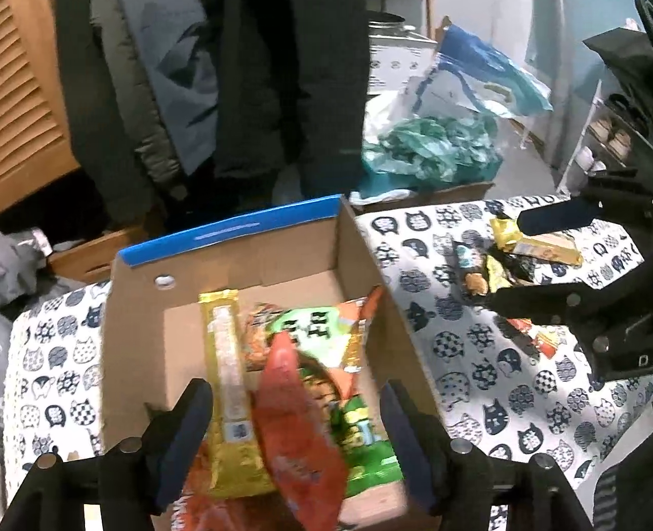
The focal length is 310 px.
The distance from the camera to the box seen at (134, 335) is 244 millimeters.
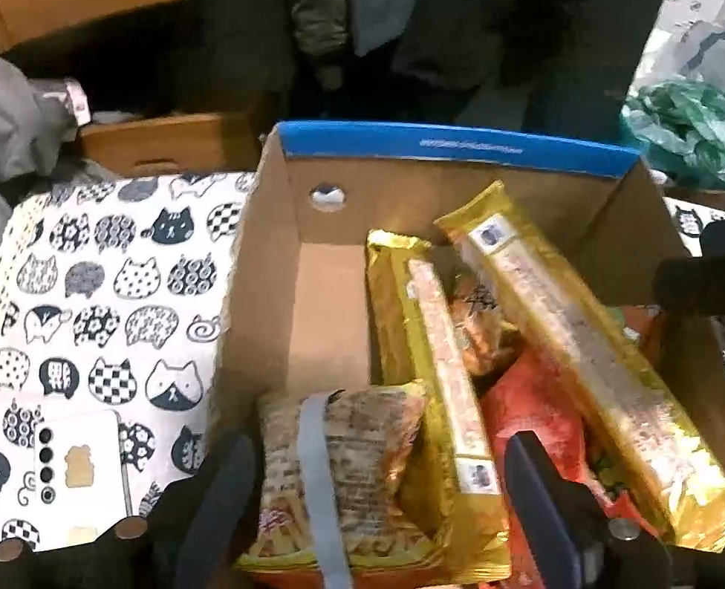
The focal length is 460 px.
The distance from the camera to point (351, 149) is 255 millimeters.
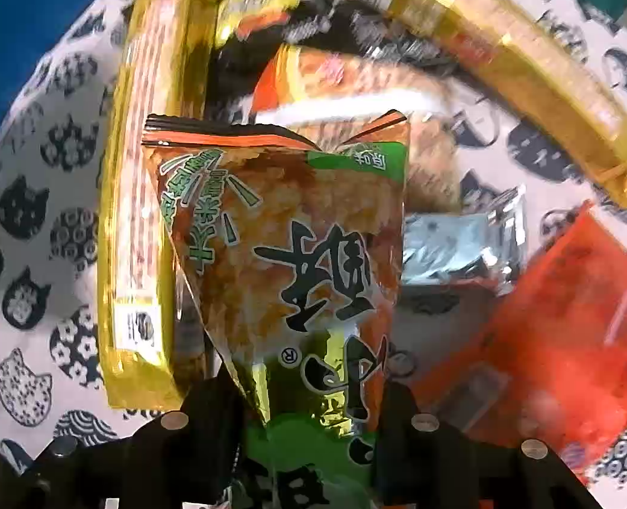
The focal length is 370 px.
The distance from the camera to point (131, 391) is 123 millimeters.
